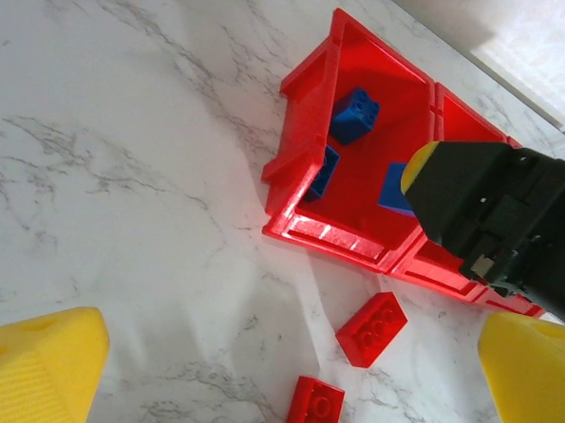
Query: Less than 12 cm between the lens and the surface at <29, 391>?
Result: yes
Query: Less than 10 cm between the lens and the surface at <56, 142>?
Result: no
Query: Less than 8.7 cm between the lens and the surface at <558, 188>?
Result: no
Query: Less than 10 cm between the lens and the surface at <2, 91>?
Result: no
Query: Less than 94 cm between the lens and the surface at <529, 26>?
Result: yes
Query: Less than 60 cm between the lens and the surface at <218, 285>?
Result: yes
